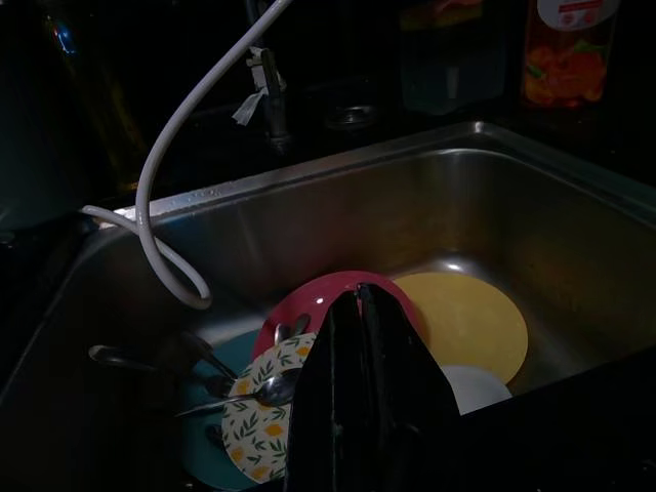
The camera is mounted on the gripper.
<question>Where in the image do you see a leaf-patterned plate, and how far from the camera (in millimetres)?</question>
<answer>(269, 414), 435 millimeters</answer>
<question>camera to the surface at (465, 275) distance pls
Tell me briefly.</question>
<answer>Around 579 millimeters.</answer>
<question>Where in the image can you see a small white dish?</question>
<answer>(474, 391)</answer>
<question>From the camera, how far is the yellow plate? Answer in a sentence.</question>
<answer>That's 515 millimeters.</answer>
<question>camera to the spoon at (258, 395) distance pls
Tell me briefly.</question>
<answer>457 millimeters.</answer>
